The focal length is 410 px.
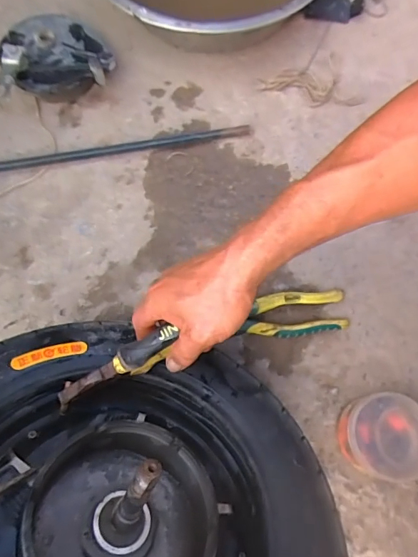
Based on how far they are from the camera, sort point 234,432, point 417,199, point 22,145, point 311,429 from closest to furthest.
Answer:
point 417,199 < point 234,432 < point 311,429 < point 22,145

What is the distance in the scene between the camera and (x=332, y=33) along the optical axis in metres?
0.685

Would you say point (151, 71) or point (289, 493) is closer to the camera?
point (289, 493)

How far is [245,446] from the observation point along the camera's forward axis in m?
0.374

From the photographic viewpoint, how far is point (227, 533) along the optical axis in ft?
1.170

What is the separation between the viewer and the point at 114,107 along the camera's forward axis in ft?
2.066

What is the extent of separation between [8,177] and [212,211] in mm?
298

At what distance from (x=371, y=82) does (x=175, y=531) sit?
0.664 meters

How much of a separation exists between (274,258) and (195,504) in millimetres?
224

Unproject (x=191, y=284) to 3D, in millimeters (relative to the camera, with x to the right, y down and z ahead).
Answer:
(-14, 5, 333)

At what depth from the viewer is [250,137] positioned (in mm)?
605

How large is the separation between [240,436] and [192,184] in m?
0.345

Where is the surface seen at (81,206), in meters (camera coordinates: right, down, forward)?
(-0.179, -0.102, 0.570)

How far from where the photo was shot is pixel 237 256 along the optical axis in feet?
1.029

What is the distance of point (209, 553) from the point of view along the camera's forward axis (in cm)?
30.4

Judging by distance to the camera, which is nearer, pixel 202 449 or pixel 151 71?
pixel 202 449

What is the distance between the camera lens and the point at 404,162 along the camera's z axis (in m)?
0.267

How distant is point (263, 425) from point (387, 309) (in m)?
0.239

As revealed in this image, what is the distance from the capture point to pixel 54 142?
1.974 ft

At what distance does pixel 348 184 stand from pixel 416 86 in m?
0.075

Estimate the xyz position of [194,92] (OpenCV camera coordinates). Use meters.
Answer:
(-0.023, -0.295, 0.638)

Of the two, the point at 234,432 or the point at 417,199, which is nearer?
the point at 417,199

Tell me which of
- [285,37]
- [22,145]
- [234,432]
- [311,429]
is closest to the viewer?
[234,432]
